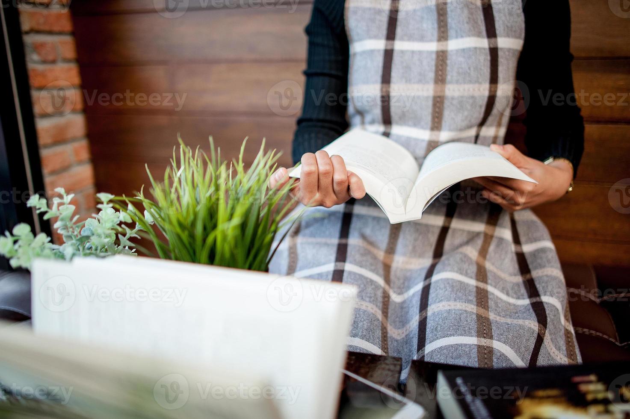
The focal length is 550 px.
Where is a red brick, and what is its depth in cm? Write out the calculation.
Position in the image: (53, 75)
Edge pixels: (28, 76), (80, 75)
Apparent span = √((80 − 28)² + (76 − 75)²) = 52 px
Actual span ≈ 10.1 cm
Distance = focal length × actual span ÷ apparent span = 550 × 10.1 ÷ 52 = 106.8 cm
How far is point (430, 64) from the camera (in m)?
0.710
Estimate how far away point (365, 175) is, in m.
0.559
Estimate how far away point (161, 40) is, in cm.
106.2
